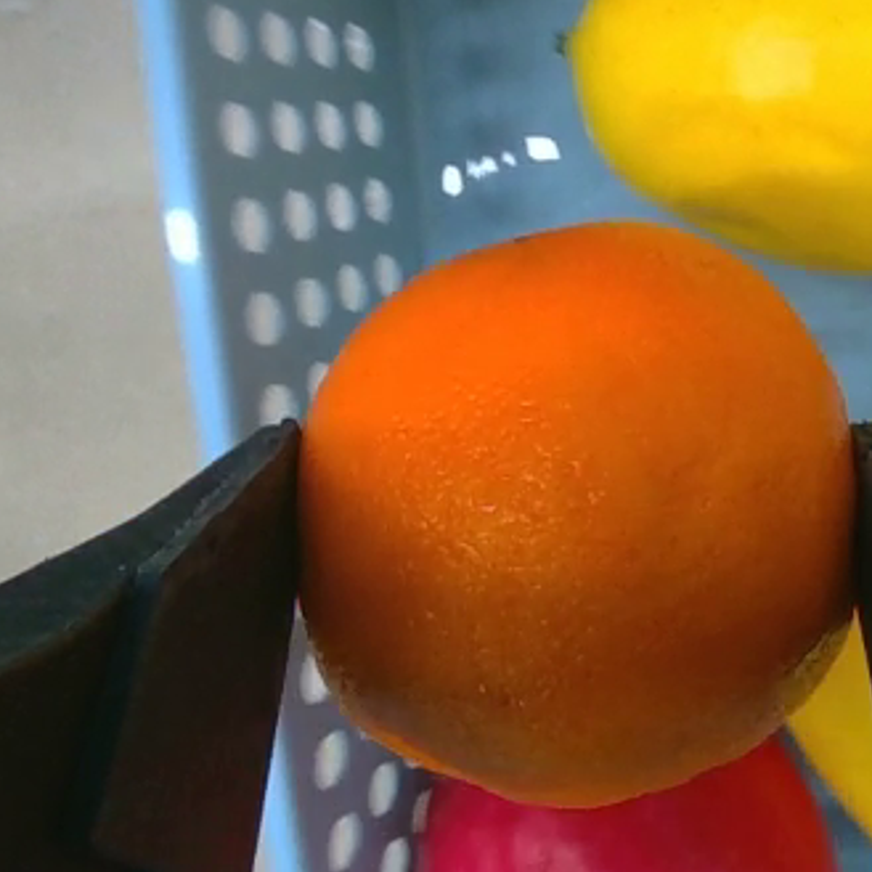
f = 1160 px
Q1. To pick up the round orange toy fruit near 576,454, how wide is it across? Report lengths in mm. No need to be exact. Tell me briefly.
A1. Probably around 63 millimeters.

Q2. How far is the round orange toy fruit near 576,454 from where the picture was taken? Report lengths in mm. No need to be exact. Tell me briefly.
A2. About 120 millimeters from the camera.

